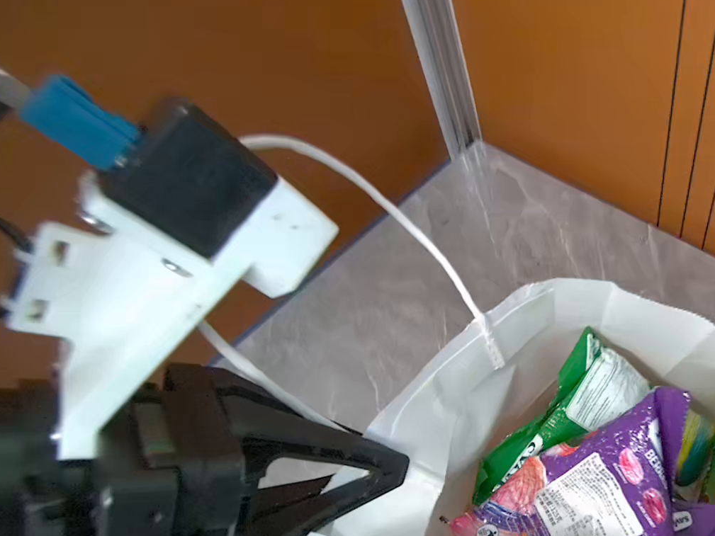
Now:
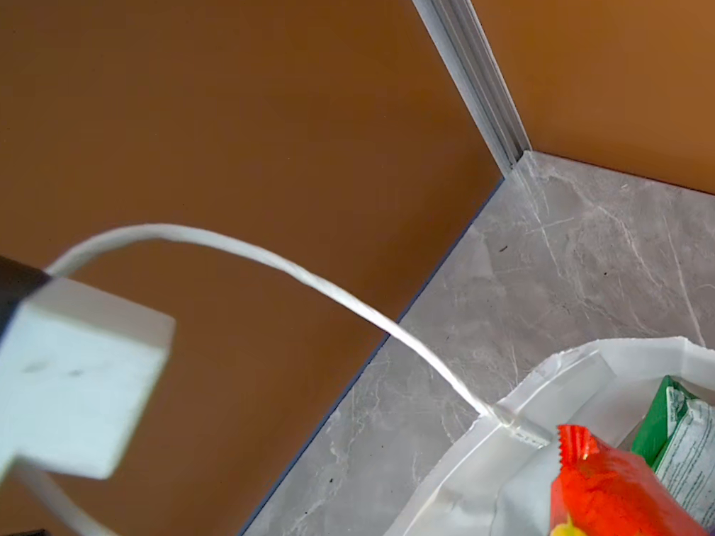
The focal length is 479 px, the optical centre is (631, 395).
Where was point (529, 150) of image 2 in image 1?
[480, 140]
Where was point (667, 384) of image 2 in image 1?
[588, 332]
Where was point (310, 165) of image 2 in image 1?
[268, 99]
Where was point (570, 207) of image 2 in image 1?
[514, 199]
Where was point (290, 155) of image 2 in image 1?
[251, 84]
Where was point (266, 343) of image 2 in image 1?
hidden
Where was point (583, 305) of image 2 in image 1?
[515, 286]
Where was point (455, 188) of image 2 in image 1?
[404, 157]
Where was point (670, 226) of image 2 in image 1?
[599, 235]
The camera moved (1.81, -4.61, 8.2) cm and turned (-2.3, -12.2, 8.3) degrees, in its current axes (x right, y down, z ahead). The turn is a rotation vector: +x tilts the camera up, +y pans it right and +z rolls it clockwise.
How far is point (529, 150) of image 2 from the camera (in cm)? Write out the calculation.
Same point in image 1: (480, 140)
Lens distortion: small, but non-square pixels can throw off triangulation
Estimated depth ≈ 69.2 cm
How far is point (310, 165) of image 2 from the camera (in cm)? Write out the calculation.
Same point in image 1: (268, 99)
Lens distortion: small, but non-square pixels can throw off triangulation
Estimated depth ≈ 49.2 cm
